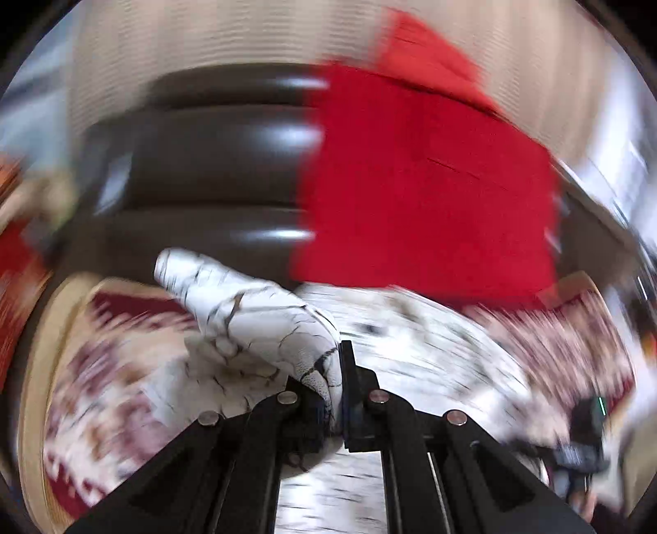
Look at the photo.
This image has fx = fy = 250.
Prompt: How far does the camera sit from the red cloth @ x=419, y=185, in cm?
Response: Estimated at 47 cm.

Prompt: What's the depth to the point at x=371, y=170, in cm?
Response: 45 cm.

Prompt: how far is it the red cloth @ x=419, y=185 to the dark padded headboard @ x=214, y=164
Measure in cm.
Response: 42 cm or so.

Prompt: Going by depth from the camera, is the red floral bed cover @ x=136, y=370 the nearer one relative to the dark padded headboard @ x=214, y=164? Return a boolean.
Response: true

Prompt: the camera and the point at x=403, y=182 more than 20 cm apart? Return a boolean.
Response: true

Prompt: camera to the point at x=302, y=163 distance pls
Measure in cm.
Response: It's roughly 45 cm from the lens.

